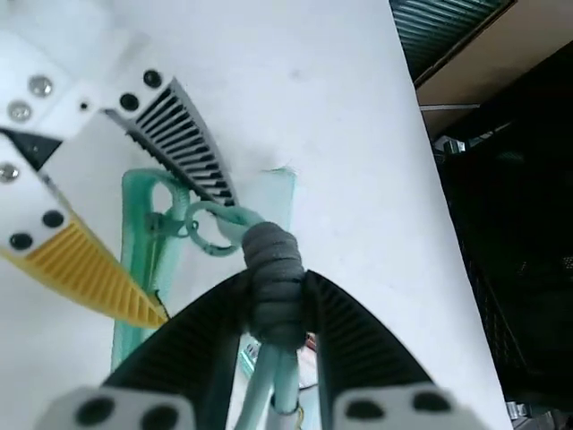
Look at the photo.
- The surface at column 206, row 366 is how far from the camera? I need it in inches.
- Estimated at 3.4in.
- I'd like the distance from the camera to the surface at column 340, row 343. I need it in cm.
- About 9.4cm from the camera.
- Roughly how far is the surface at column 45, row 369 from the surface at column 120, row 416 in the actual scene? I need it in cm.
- Approximately 24.1cm.
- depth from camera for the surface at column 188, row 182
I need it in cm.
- Estimated at 17.6cm.
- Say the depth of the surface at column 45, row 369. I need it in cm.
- The depth is 26.5cm.
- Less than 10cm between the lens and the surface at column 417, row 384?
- yes
